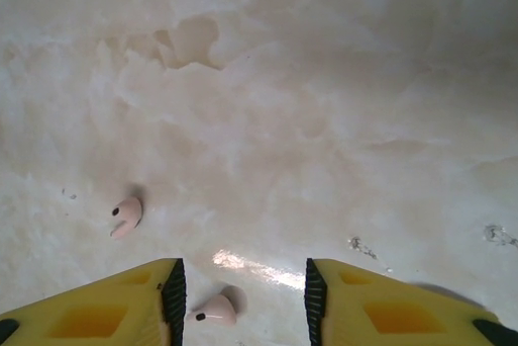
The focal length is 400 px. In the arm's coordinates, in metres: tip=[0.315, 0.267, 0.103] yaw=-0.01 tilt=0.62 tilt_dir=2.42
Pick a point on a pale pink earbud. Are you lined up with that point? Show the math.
Pale pink earbud: pixel (129, 209)
Where the gripper would land if it went straight down: (344, 196)
Offset right in the picture ≈ -0.115 m
Offset up in the picture ≈ -0.017 m
Picture right, in the arm's axes = (cos(yaw), sin(yaw)) = (cos(-0.01), sin(-0.01)) = (1.000, -0.010)
Picture up, in the arm's axes = (-sin(yaw), cos(yaw)) = (0.010, 1.000)
Move = offset right * picture right + offset up * picture up = -0.115 * (1.000, -0.010) + (-0.017) * (0.010, 1.000) = (-0.115, -0.016) m
Target = tip + move = (0.315, 0.267) + (-0.115, -0.016) = (0.200, 0.251) m
Length of the move = sqrt((-0.115)^2 + (-0.016)^2) = 0.116 m
Lined up (within 0.02 m)? 0.116 >= 0.02, so no
